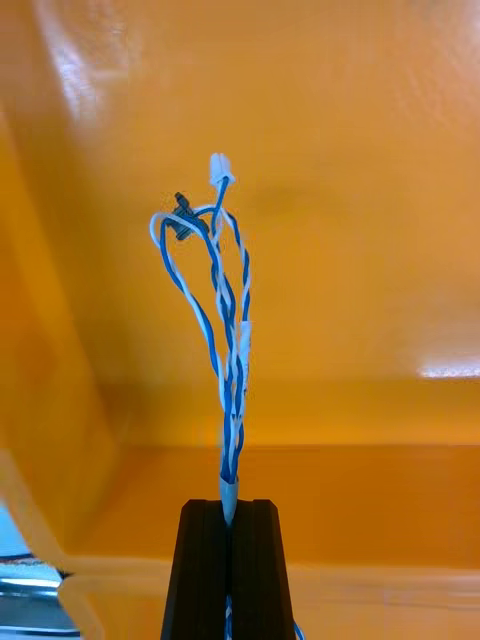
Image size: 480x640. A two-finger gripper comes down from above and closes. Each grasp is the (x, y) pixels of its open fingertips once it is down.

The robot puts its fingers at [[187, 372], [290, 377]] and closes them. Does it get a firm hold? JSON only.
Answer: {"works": true}

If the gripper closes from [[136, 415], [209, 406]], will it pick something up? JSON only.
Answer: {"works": false, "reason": "misses"}

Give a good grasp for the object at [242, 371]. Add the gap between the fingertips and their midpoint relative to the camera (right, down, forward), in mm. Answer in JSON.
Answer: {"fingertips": [[204, 344], [270, 339]], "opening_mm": 31, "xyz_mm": [3, 10, 183]}

